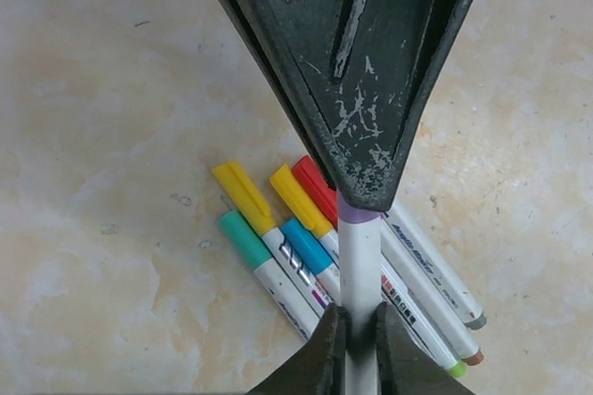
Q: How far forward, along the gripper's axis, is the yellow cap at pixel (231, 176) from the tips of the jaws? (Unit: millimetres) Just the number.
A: 96
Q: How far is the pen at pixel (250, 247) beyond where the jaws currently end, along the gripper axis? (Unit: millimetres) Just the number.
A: 70
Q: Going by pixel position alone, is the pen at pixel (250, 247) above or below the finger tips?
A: above
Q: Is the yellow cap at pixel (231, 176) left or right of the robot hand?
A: left
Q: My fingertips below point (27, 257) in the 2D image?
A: yes
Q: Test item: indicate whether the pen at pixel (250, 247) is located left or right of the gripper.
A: left
